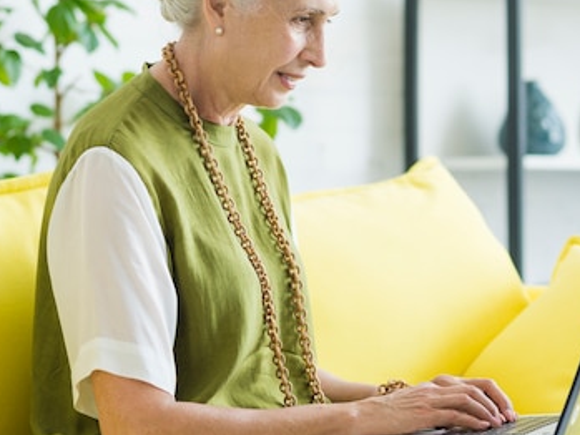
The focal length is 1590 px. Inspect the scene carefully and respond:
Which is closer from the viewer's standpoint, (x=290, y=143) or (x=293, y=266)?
(x=293, y=266)

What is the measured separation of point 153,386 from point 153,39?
167cm

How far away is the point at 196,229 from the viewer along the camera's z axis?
6.39ft

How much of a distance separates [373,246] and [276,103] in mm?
611

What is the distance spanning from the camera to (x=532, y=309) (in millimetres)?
2666

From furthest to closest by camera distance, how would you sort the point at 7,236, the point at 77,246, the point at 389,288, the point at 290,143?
the point at 290,143 → the point at 389,288 → the point at 7,236 → the point at 77,246

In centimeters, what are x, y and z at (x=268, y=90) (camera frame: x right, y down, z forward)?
(-3, -16, 205)

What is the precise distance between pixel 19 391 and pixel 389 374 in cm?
65

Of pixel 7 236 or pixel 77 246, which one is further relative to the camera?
pixel 7 236

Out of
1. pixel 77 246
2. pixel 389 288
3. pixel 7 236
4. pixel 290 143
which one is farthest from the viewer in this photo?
pixel 290 143

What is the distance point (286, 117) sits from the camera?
3253 millimetres

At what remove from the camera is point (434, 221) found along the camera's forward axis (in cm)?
276

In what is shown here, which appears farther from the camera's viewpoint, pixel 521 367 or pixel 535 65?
pixel 535 65

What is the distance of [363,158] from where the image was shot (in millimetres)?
3682

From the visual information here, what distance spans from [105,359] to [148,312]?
2.9 inches

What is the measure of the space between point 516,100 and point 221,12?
5.19ft

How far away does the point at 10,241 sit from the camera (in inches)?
85.8

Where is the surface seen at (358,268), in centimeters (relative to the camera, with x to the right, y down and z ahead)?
(11, 8, 258)

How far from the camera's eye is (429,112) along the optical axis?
3.79 meters

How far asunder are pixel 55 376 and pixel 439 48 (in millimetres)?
2031

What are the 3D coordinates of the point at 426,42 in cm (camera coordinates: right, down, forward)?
(33, -42, 379)

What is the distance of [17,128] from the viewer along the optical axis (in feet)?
9.70

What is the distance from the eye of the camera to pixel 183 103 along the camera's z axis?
79.6 inches
